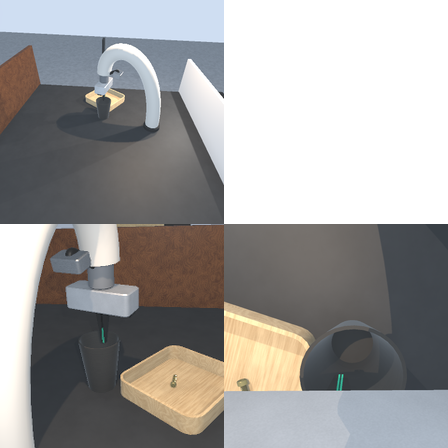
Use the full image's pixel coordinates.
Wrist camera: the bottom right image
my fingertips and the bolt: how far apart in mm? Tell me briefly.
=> 171 mm from the fingertips.
